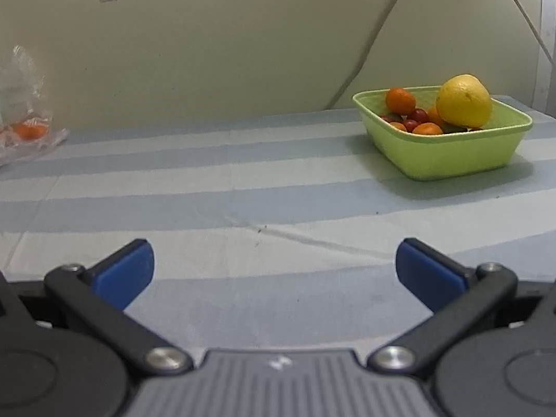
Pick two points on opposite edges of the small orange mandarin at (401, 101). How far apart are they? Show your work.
Real size: about 4.0 cm
Edges: (384, 100), (416, 103)
Apparent size = sqrt((416 - 384)^2 + (103 - 100)^2) = 32 px
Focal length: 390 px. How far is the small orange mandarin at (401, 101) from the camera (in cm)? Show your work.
Distance = focal length * real size / apparent size = 390 * 4.0 / 32 = 48.8 cm
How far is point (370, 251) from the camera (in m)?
0.278
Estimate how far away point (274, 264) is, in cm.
27.4
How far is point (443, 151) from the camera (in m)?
0.337
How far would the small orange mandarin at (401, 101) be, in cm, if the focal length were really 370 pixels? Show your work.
Distance = focal length * real size / apparent size = 370 * 4.0 / 32 = 46.2 cm
